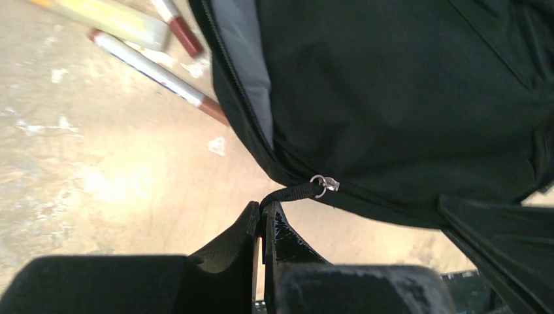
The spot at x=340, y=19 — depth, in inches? 8.9 inches
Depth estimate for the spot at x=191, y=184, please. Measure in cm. 26.2 centimetres
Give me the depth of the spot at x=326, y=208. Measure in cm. 30.0 centimetres
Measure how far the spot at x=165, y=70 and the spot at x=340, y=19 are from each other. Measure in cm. 14.7 centimetres
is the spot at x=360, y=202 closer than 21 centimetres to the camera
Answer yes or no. no
